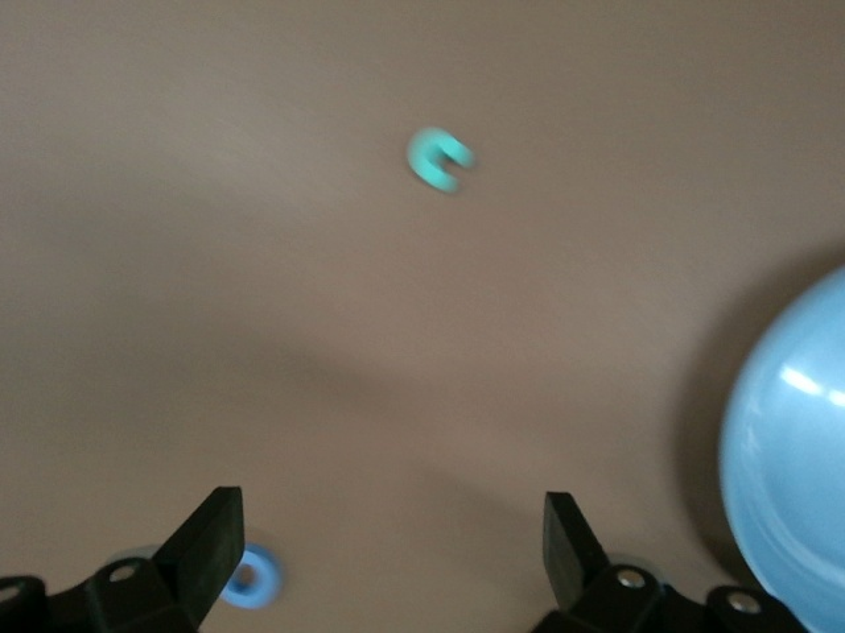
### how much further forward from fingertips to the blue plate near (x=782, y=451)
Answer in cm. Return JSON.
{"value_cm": 8}

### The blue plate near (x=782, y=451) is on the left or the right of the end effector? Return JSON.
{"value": "right"}

